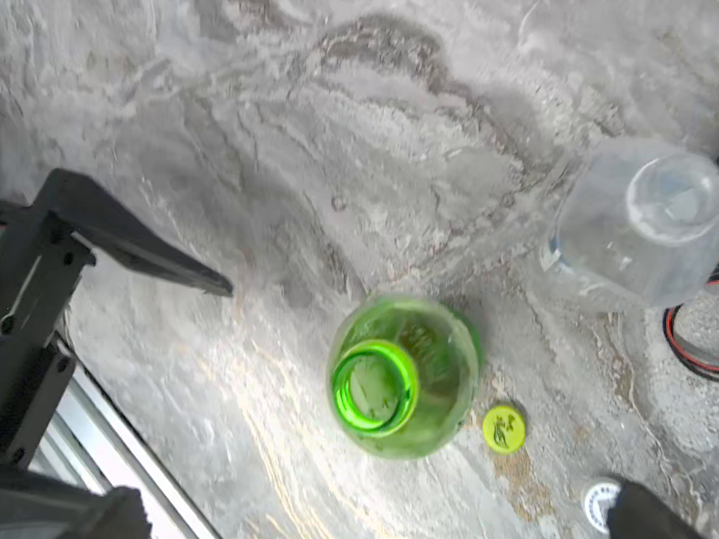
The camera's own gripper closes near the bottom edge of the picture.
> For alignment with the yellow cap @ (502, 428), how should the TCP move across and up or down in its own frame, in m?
0.083 m to the right, 0.180 m down
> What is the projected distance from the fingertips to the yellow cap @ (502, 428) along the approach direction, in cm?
~19.1 cm
